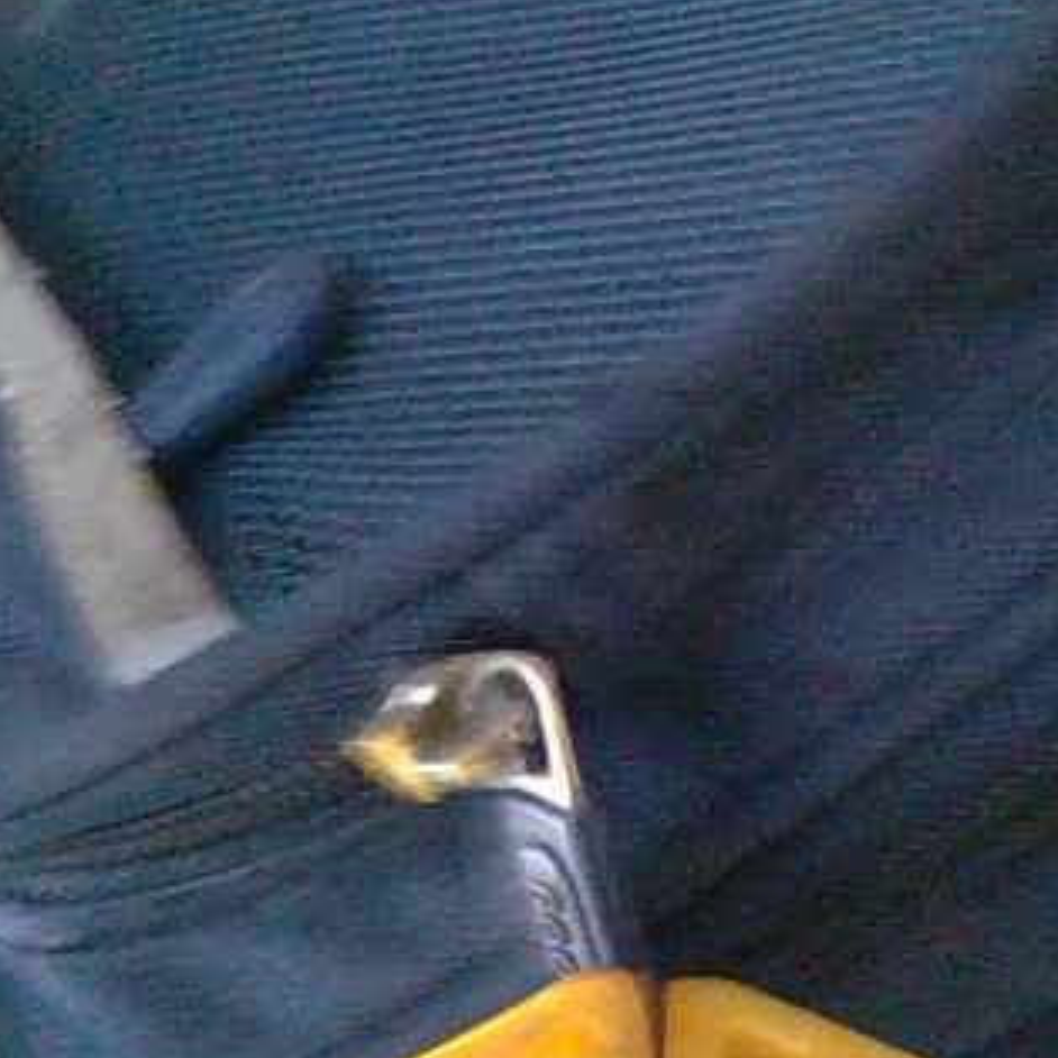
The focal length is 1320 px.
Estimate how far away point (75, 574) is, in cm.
10.4
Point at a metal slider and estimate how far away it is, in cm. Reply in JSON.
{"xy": [459, 726], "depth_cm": 9.3}
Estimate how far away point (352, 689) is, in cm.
9.2
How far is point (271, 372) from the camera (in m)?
0.11
